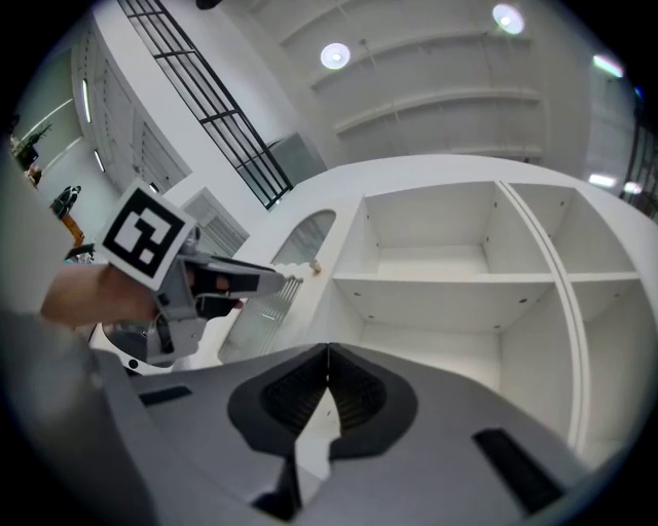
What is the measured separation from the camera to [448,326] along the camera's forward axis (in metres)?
0.30

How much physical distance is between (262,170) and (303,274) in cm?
250.0

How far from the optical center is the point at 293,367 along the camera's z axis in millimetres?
70

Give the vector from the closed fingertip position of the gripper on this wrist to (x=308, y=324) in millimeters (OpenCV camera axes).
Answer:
(-28, 45, 137)

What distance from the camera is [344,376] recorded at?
0.08m

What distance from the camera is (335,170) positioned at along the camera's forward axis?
198.2 centimetres

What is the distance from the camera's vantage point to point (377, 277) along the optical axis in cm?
25.8

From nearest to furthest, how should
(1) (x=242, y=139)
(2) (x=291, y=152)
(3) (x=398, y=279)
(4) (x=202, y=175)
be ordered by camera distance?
(3) (x=398, y=279), (4) (x=202, y=175), (1) (x=242, y=139), (2) (x=291, y=152)

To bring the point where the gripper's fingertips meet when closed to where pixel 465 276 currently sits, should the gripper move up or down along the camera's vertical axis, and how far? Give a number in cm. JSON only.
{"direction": "up", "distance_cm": 3.5}

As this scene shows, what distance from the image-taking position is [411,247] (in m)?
0.55

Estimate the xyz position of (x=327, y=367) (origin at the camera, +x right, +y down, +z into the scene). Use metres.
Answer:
(-0.002, 0.075, 0.101)

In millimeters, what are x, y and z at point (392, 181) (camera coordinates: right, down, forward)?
(450, -606, 1007)

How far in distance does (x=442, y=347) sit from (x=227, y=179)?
87.39 inches

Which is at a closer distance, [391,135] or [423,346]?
[423,346]

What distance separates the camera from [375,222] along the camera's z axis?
522mm

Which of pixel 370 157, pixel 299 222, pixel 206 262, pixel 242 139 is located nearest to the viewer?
pixel 206 262

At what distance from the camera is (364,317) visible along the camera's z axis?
0.42 metres

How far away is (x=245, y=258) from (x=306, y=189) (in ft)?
3.90

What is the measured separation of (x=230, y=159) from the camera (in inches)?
65.76

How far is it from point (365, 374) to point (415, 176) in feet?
4.02

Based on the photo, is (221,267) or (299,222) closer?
(221,267)

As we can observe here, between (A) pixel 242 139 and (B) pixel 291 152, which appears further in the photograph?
(B) pixel 291 152

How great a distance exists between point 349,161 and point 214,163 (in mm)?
3440

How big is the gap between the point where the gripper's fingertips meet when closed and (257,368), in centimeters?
5.2

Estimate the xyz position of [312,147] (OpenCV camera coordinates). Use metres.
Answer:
(-0.387, -2.469, 2.804)

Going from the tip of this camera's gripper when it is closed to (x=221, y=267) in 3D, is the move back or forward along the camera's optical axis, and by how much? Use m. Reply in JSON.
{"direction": "forward", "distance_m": 0.022}

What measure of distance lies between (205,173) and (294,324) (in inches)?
76.80
